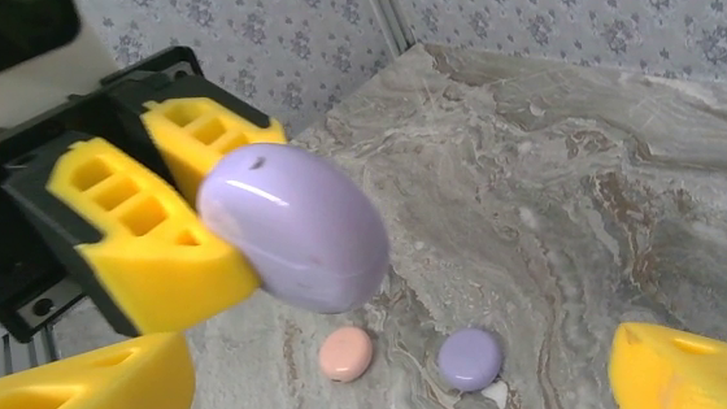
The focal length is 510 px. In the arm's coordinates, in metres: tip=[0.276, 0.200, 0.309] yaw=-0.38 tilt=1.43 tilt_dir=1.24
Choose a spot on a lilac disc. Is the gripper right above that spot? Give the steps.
Lilac disc: at (471, 360)
Where the gripper would land: below the picture
Offset right in the picture ≈ -0.035 m
Offset up in the picture ≈ 0.177 m
Picture right, in the arm's axes = (cos(yaw), sin(yaw)) = (cos(-0.38), sin(-0.38)) = (0.929, -0.371)
Picture up, in the arm's axes = (-sin(yaw), cos(yaw)) = (0.371, 0.929)
Move = offset right · picture right + offset up · picture up = -0.035 · (0.929, -0.371) + 0.177 · (0.371, 0.929) = (0.033, 0.177) m
New position = tip + move = (0.276, 0.200) + (0.033, 0.177) = (0.309, 0.377) m
Length of the move = √(0.033² + 0.177²) = 0.180 m
Lined up (within 0.02 m)? 0.180 ≥ 0.02, so no
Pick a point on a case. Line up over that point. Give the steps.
Case: at (296, 225)
Where the gripper would land: below the picture
Offset right in the picture ≈ -0.016 m
Offset up in the picture ≈ 0.023 m
Picture right, in the arm's axes = (cos(yaw), sin(yaw)) = (cos(-0.38), sin(-0.38)) = (0.929, -0.371)
Picture up, in the arm's axes = (-sin(yaw), cos(yaw)) = (0.371, 0.929)
Move = offset right · picture right + offset up · picture up = -0.016 · (0.929, -0.371) + 0.023 · (0.371, 0.929) = (-0.006, 0.027) m
New position = tip + move = (0.276, 0.200) + (-0.006, 0.027) = (0.270, 0.227) m
Length of the move = √((-0.006)² + 0.027²) = 0.028 m
Already lined up (within 0.02 m)? 0.028 ≥ 0.02, so no
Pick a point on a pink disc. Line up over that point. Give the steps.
Pink disc: at (347, 355)
Where the gripper would land: below the picture
Offset right in the picture ≈ -0.142 m
Offset up in the picture ≈ 0.209 m
Picture right, in the arm's axes = (cos(yaw), sin(yaw)) = (cos(-0.38), sin(-0.38)) = (0.929, -0.371)
Picture up, in the arm's axes = (-sin(yaw), cos(yaw)) = (0.371, 0.929)
Move = offset right · picture right + offset up · picture up = -0.142 · (0.929, -0.371) + 0.209 · (0.371, 0.929) = (-0.054, 0.247) m
New position = tip + move = (0.276, 0.200) + (-0.054, 0.247) = (0.222, 0.447) m
Length of the move = √((-0.054)² + 0.247²) = 0.253 m
Already lined up (within 0.02 m)? 0.253 ≥ 0.02, so no
